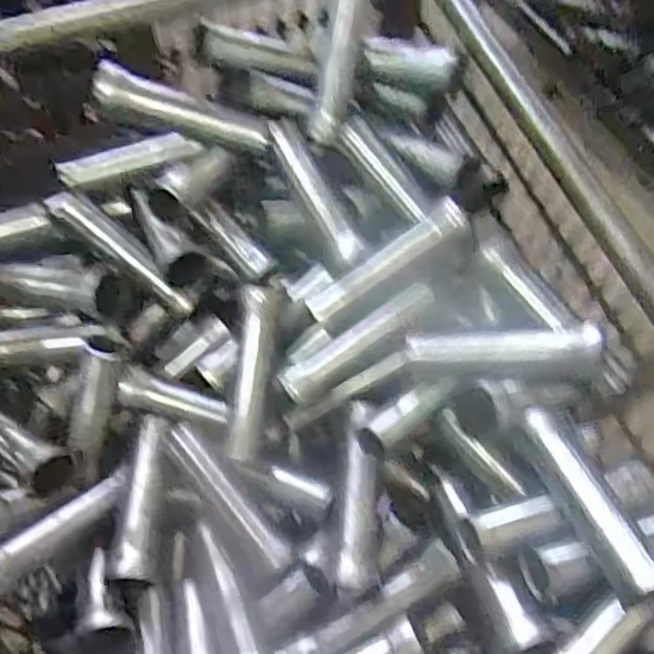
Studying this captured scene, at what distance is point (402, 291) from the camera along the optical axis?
72.7cm

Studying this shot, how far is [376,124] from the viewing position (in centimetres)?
83.5

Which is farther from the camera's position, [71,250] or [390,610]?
[71,250]

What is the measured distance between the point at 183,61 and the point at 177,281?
0.26 metres

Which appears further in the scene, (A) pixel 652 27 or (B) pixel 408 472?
(A) pixel 652 27

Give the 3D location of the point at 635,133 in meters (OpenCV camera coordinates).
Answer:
(0.588, -0.365, 1.320)

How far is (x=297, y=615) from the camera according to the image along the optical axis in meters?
0.72

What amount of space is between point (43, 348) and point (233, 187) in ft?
0.96

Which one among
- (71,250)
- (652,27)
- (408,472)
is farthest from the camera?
(652,27)

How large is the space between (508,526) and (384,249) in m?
0.31

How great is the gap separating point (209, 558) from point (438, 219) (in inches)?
17.12

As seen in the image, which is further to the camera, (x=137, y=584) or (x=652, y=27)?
(x=652, y=27)

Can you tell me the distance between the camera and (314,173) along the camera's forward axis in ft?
2.64

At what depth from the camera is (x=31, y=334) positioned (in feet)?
2.54

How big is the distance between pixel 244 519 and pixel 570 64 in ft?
3.79

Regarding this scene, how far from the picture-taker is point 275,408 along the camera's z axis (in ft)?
2.51

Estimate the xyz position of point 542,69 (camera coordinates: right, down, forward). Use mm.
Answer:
(450, -533, 1457)

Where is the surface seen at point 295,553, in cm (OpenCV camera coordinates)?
(-3.5, 25.1, 72.7)

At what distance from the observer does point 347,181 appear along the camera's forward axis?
2.609 ft

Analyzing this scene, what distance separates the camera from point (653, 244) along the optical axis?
1382mm

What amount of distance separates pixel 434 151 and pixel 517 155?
10.2cm

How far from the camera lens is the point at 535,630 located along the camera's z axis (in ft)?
1.83

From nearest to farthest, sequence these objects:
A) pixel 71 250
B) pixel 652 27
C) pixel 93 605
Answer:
pixel 93 605 → pixel 71 250 → pixel 652 27
